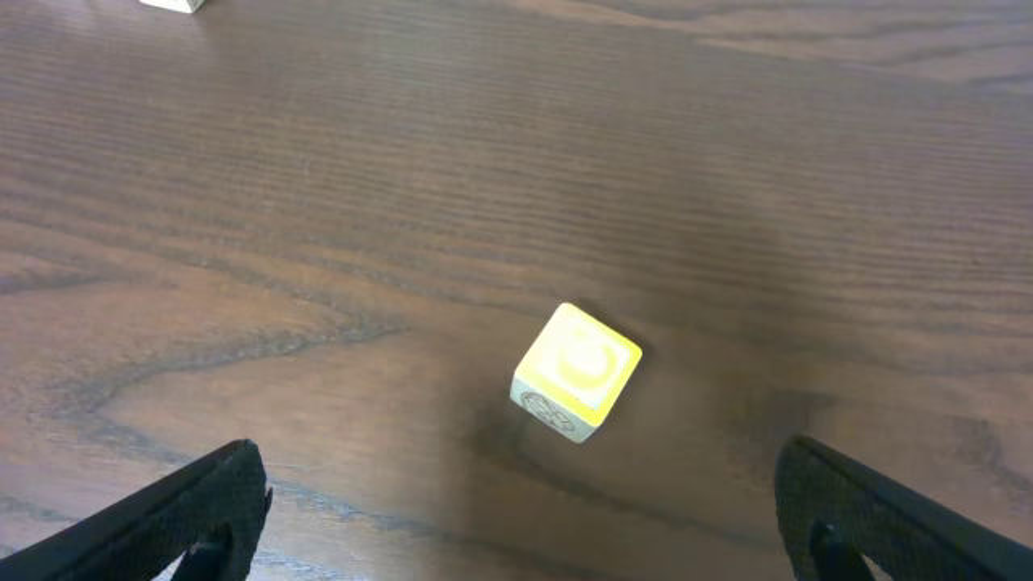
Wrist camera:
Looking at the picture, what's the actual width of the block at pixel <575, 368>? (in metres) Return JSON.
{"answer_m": 0.029}
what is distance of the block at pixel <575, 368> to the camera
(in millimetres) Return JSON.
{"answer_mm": 159}
